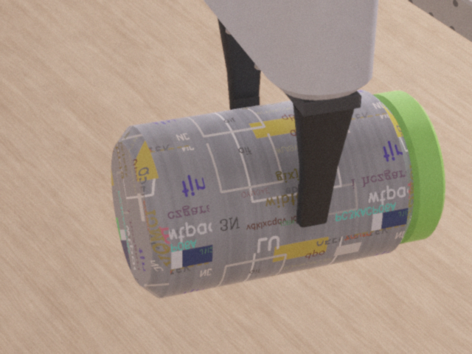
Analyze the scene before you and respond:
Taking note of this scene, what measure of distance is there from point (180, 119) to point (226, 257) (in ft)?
0.207

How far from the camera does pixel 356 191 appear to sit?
0.545 metres

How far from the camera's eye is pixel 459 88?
2331 mm

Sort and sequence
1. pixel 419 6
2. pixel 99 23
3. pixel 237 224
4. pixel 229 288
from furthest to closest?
pixel 99 23 > pixel 229 288 > pixel 419 6 > pixel 237 224

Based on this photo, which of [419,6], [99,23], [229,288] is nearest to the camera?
[419,6]

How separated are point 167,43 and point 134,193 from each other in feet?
6.291

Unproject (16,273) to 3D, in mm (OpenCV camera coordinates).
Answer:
(-330, 146, 1985)

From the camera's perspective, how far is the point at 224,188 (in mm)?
528

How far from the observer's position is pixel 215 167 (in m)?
0.529

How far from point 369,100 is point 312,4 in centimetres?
10.6

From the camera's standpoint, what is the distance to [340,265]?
199.6cm

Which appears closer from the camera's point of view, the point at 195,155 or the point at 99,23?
the point at 195,155

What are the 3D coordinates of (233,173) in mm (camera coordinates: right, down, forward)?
(-1, -1, 530)

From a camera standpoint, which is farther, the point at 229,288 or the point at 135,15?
the point at 135,15

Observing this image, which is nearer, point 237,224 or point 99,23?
point 237,224

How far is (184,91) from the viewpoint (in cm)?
232.7

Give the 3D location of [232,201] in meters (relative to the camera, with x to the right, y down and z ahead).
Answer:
(-0.001, 0.010, 0.528)

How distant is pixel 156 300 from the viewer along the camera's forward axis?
1942mm

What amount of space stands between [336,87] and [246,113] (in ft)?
0.249

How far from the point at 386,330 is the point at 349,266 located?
0.137 meters

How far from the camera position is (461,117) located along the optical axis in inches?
89.34

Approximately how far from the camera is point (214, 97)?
7.592ft

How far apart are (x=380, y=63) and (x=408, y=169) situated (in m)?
1.857
